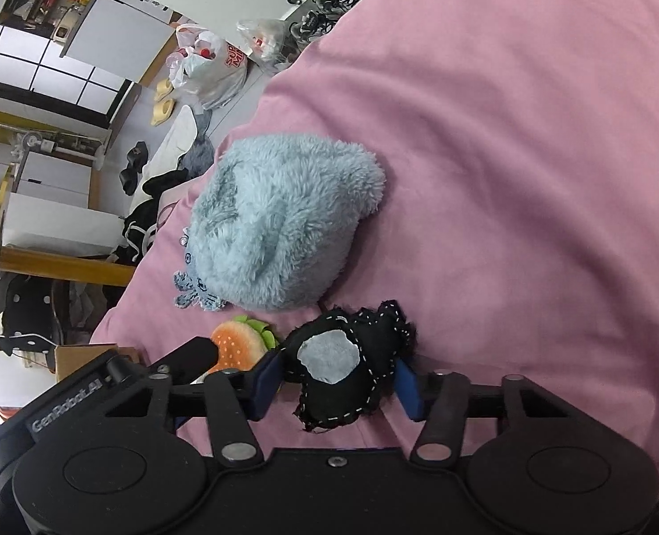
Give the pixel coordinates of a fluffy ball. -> <278, 224>
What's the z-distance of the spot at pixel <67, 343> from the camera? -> Maybe 103.4 cm.
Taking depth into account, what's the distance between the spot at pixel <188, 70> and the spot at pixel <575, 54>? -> It's about 115.7 cm.
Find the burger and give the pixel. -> <239, 344>
